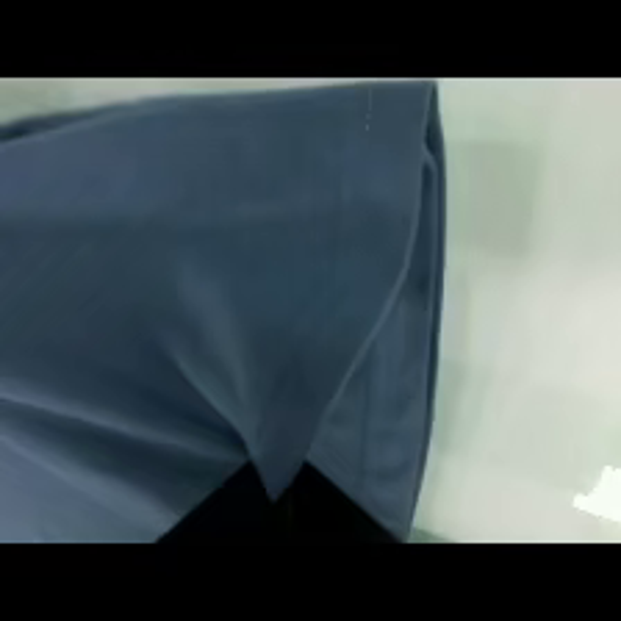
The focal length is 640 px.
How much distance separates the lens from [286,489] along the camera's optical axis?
0.174 m

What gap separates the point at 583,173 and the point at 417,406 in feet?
0.318

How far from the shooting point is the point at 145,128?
0.224 m

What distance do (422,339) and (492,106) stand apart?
0.261 feet

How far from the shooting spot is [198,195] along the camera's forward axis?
224 mm

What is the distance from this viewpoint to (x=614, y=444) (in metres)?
0.214

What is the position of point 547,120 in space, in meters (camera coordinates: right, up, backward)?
(0.078, 0.063, -0.178)

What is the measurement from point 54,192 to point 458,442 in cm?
18.0

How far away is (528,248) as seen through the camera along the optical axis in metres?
0.196

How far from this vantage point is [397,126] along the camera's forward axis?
0.641 ft

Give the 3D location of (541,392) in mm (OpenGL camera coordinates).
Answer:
(92, -16, -215)

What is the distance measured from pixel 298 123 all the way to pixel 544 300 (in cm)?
9.7

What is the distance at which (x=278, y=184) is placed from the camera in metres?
0.214

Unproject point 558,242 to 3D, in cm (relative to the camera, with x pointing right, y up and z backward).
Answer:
(8.7, 3.1, -19.2)

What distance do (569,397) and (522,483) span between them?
41mm

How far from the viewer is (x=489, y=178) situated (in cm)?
19.2

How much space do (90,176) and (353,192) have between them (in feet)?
0.324

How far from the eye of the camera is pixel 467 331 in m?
0.217
